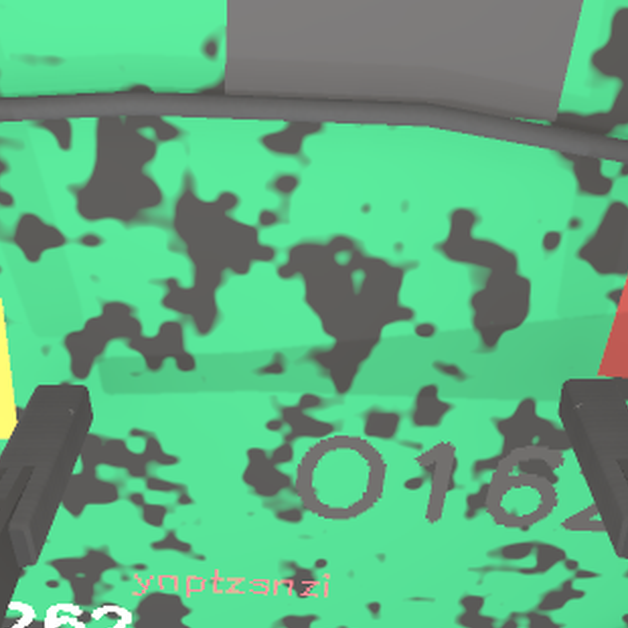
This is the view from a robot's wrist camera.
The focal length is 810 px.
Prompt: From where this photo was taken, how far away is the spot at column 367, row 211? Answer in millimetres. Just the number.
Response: 119

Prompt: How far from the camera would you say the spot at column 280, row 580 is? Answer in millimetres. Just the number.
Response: 160

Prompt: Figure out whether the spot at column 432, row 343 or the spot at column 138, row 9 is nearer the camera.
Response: spot at column 138, row 9

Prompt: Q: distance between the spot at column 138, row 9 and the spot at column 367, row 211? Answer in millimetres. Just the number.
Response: 42

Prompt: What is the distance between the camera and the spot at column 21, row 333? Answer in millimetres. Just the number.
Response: 129

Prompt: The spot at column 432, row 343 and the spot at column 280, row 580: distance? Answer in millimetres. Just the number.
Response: 61

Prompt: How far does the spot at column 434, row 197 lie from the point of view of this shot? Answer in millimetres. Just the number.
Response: 117

